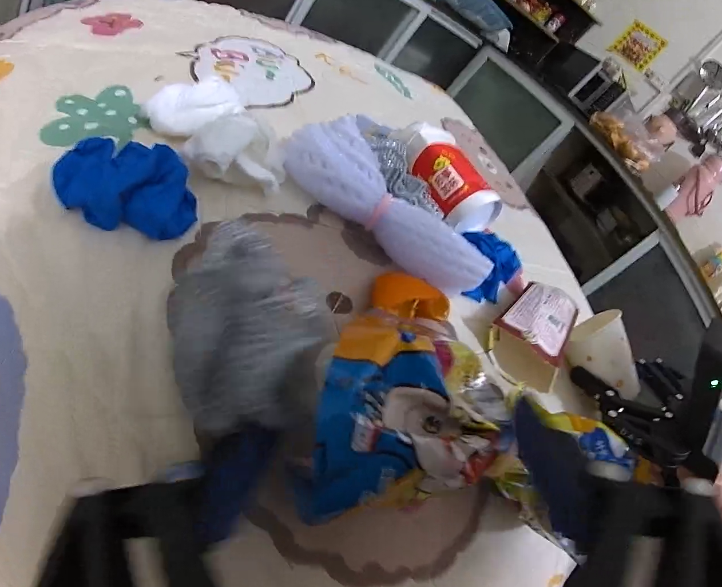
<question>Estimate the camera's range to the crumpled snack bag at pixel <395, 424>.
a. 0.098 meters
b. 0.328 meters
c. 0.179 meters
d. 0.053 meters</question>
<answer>a. 0.098 meters</answer>
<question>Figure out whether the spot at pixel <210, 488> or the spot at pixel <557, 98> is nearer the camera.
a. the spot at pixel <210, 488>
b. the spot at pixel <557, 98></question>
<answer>a. the spot at pixel <210, 488></answer>
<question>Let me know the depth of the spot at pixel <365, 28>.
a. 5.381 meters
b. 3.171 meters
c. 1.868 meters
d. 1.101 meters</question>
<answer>d. 1.101 meters</answer>
